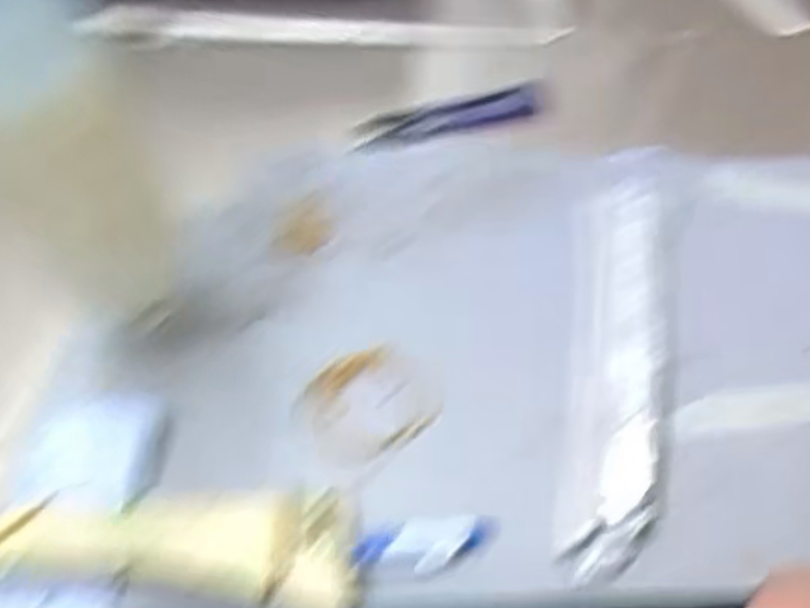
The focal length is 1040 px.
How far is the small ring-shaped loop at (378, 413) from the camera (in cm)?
46.4
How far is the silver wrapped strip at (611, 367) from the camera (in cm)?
47.5
